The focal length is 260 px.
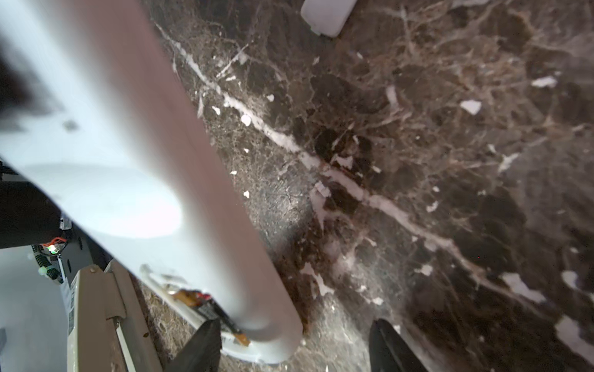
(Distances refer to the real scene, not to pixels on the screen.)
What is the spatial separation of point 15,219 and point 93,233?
25.8 centimetres

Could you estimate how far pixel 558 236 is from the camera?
0.274 ft

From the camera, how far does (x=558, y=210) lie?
8.3 cm

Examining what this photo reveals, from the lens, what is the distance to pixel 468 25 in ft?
0.32

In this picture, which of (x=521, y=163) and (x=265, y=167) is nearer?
(x=521, y=163)

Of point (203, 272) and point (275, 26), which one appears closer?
point (203, 272)

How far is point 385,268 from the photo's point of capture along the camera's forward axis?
11.1cm

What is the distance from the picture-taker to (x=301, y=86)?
0.442 feet

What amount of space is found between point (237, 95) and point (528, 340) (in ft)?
0.55

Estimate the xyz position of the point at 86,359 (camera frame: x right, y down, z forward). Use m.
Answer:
(-0.148, 0.113, 0.177)

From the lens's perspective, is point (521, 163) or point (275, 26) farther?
point (275, 26)

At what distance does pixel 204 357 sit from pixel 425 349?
0.274 ft

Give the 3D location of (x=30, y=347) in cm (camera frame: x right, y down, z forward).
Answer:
(-40.1, 22.6, 38.0)

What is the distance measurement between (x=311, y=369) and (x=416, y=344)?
55mm

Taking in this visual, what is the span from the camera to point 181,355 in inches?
2.84

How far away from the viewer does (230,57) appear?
0.16m

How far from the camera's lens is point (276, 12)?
14.4cm

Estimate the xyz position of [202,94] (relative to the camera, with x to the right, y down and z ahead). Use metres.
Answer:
(-0.065, -0.058, 0.176)

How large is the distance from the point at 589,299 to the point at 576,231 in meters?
0.02

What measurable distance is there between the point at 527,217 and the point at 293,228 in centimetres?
9.3

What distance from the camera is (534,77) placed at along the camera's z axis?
0.285ft

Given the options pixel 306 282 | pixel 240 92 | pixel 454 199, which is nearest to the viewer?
pixel 454 199

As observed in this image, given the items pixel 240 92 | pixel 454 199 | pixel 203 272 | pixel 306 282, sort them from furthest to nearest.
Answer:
pixel 240 92
pixel 306 282
pixel 454 199
pixel 203 272
